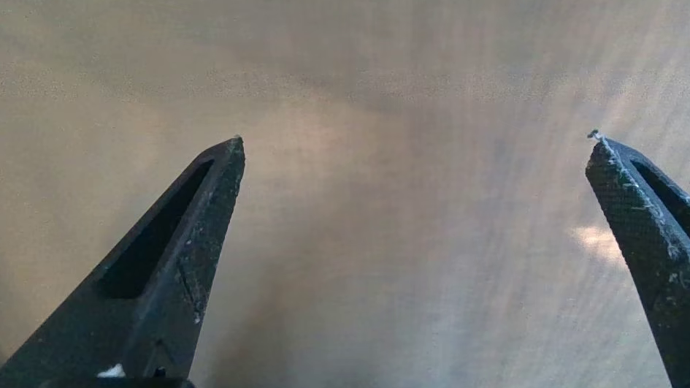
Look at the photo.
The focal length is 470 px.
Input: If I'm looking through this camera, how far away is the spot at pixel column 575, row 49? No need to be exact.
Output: 18 cm
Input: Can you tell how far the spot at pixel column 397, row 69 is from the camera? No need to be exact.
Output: 21 cm
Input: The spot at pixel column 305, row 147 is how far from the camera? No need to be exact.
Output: 27 cm
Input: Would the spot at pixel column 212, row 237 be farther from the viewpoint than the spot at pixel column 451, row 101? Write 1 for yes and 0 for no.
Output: 0
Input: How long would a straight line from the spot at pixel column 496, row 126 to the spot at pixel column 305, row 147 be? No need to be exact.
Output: 11 cm
